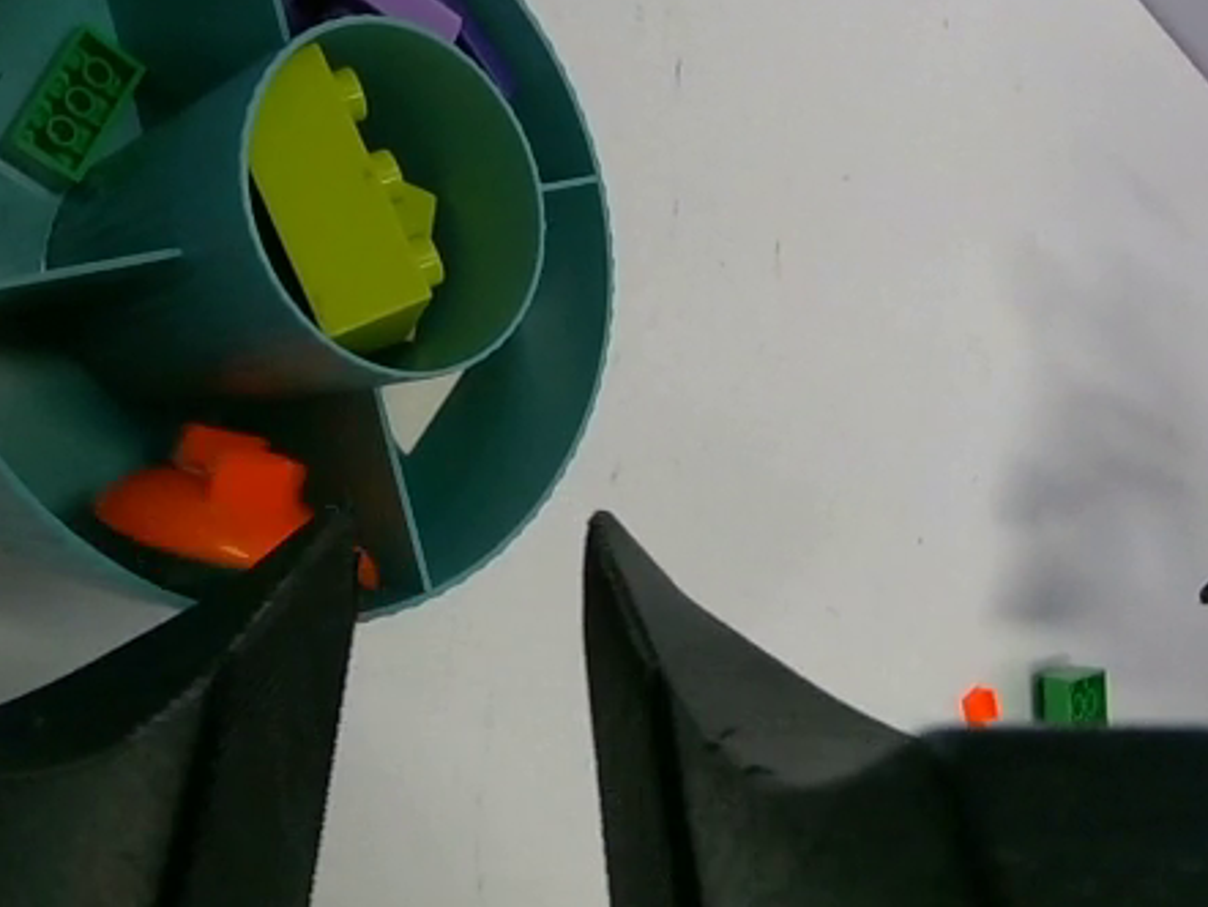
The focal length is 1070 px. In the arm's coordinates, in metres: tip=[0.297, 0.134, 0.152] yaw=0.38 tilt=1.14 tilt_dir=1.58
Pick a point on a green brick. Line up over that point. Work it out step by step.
Green brick: pixel (88, 80)
Spot straight below the gripper: (233, 526)
Gap right in the image ~ -0.024 m
Gap up in the image ~ 0.096 m
Image right, in the arm's axes = (cos(yaw), sin(yaw)) = (cos(0.38), sin(0.38)) = (0.929, 0.371)
Image up, in the arm's axes = (-sin(yaw), cos(yaw)) = (-0.371, 0.929)
Move = gap right * image right + gap up * image up = -0.024 * (0.929, 0.371) + 0.096 * (-0.371, 0.929) = (-0.058, 0.080) m
Target = tip + move = (0.297, 0.134) + (-0.058, 0.080) = (0.239, 0.214) m
Distance to move = sqrt((-0.058)**2 + 0.080**2) = 0.099 m
Lined up to begin with (within 0.02 m)? 0.099 >= 0.02, so no
